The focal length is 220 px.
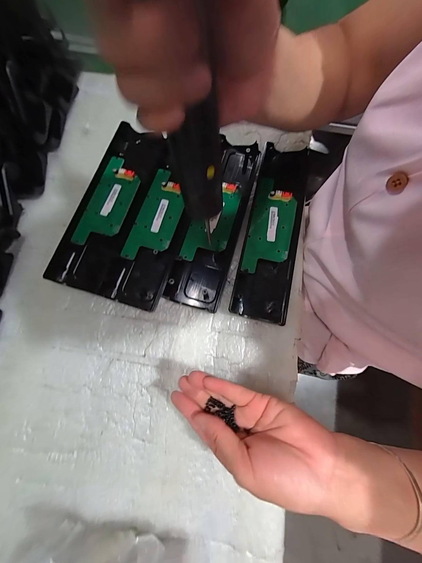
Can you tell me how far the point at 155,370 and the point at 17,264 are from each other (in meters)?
0.225

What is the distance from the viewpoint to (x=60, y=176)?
320 mm

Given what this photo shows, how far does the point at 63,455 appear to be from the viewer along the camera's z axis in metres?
0.235

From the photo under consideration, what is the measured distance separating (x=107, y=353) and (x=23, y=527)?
6.85 inches

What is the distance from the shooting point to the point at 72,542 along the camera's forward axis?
0.194 m

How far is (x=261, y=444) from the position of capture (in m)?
0.170

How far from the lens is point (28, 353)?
0.847 feet

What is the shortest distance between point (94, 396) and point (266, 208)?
0.310 m

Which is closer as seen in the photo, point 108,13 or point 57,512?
point 108,13

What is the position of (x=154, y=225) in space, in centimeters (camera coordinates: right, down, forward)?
(-7.4, -7.3, 29.0)

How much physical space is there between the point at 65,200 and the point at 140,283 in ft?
0.553

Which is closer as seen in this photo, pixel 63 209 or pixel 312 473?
pixel 312 473

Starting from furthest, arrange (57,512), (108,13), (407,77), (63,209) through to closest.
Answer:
(63,209) > (57,512) > (407,77) > (108,13)

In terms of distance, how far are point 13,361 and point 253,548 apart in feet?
1.049

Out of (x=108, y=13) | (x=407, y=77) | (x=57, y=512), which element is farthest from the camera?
(x=57, y=512)

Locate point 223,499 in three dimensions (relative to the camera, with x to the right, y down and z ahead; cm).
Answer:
(1.3, 22.1, 22.4)

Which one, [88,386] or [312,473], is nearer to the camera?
[312,473]

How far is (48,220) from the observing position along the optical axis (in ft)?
0.999

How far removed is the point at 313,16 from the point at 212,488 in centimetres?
130.3

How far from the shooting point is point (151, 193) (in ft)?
0.991

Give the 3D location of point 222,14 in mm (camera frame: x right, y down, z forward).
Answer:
(5, -120, 100)

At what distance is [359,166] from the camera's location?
0.577 feet

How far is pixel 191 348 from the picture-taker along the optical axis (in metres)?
0.261
